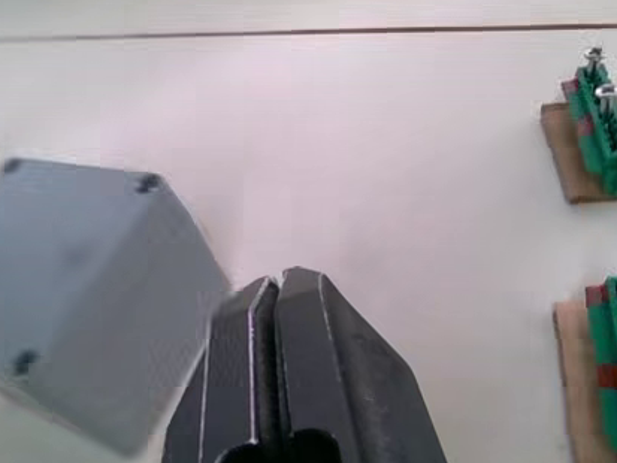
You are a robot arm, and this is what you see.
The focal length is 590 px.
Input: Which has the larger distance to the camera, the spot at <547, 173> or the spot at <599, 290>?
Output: Of the spot at <547, 173> and the spot at <599, 290>, the one farther from the camera is the spot at <547, 173>.
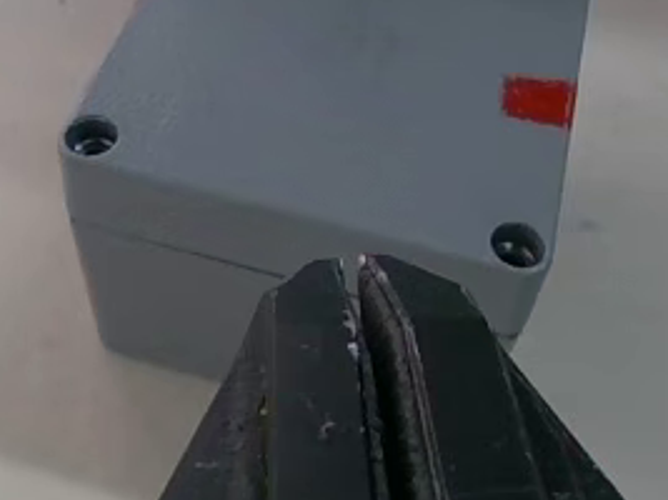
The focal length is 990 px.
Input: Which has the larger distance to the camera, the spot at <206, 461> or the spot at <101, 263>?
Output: Of the spot at <206, 461> and the spot at <101, 263>, the one farther from the camera is the spot at <101, 263>.
